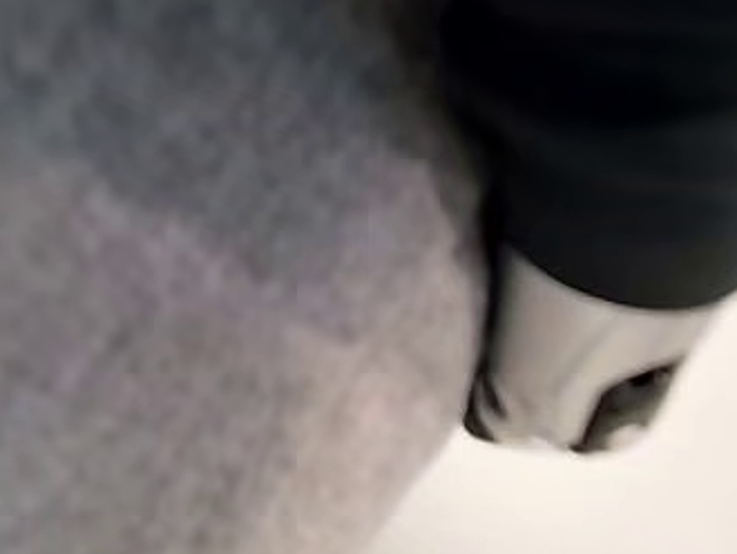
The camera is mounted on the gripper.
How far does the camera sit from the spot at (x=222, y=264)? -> 6.1cm
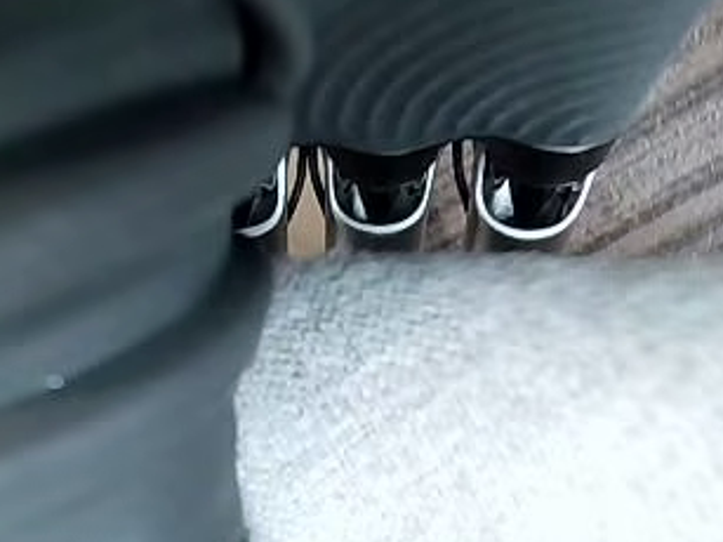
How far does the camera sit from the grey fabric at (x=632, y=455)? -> 7.5cm
